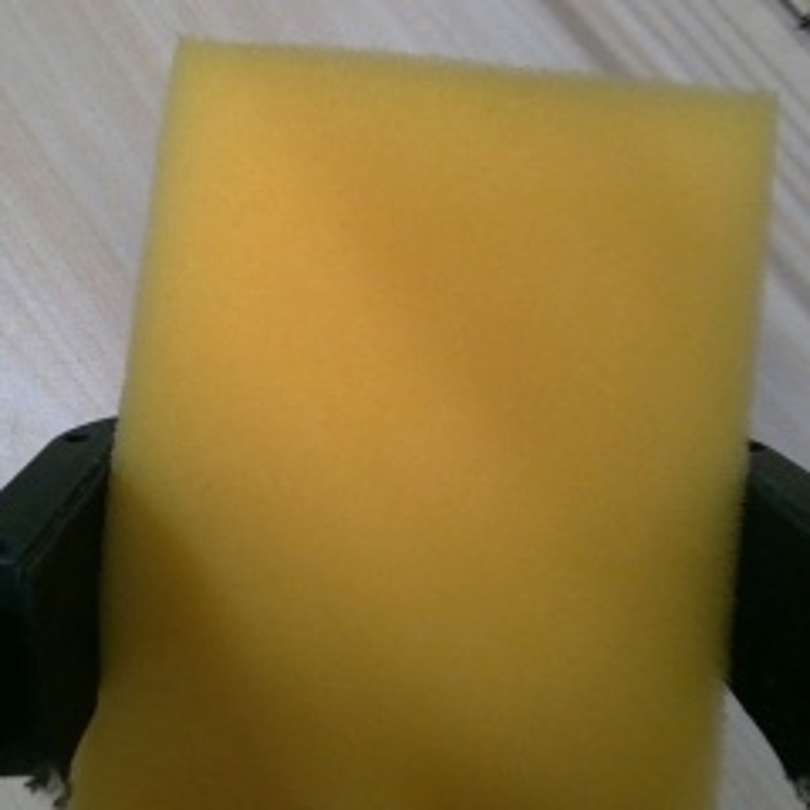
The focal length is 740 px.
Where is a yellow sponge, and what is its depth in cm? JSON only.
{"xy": [440, 440], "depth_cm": 7.7}
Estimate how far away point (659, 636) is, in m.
0.078
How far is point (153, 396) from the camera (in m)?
0.080
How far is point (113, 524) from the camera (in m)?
0.082
